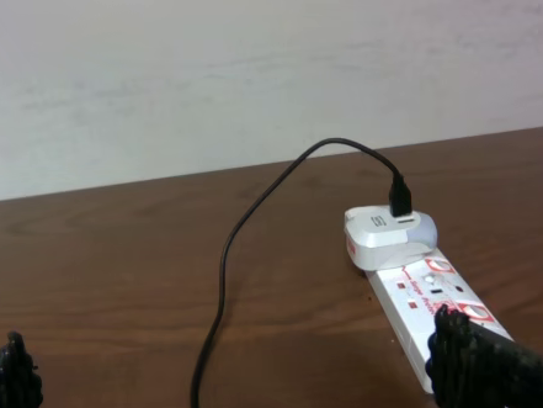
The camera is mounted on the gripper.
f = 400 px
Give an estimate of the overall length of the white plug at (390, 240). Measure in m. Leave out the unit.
0.069
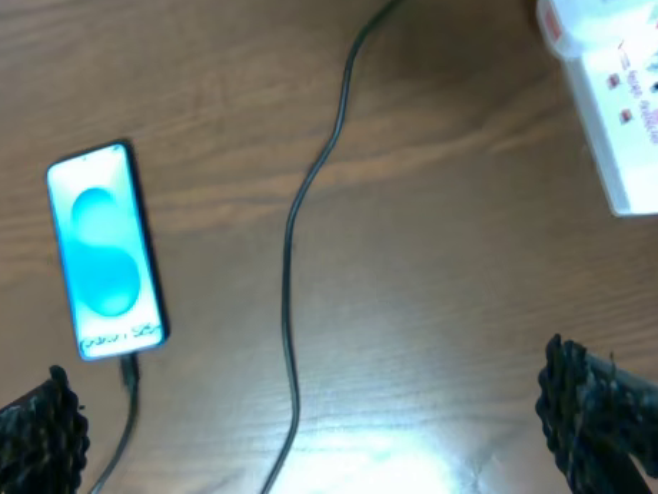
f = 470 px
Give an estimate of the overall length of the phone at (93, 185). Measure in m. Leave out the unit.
0.158
